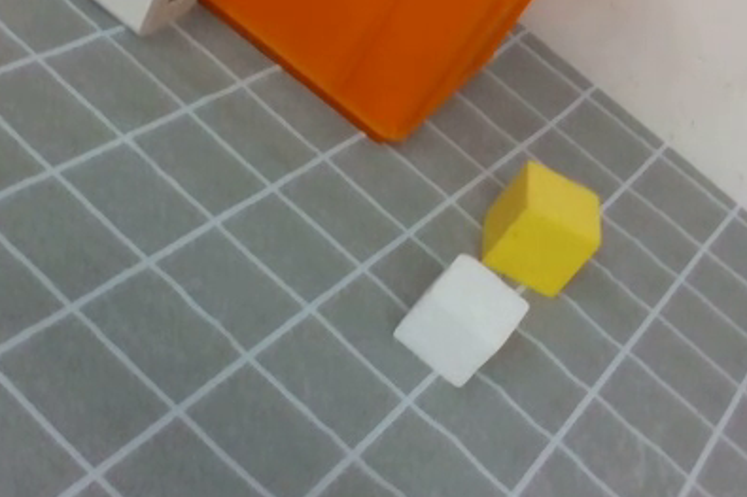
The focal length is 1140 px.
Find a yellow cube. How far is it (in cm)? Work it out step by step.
Location: (543, 223)
Endpoints: (494, 205), (591, 256)
Size in the image = √((591 − 494)² + (256 − 205)²) = 110 px
Actual size ≈ 4.6 cm
Depth = focal length × actual size / size in the image = 1140 × 4.6 / 110 = 47.7 cm
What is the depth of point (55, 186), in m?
0.397
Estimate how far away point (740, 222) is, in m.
0.594
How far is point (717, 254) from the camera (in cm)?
56.4
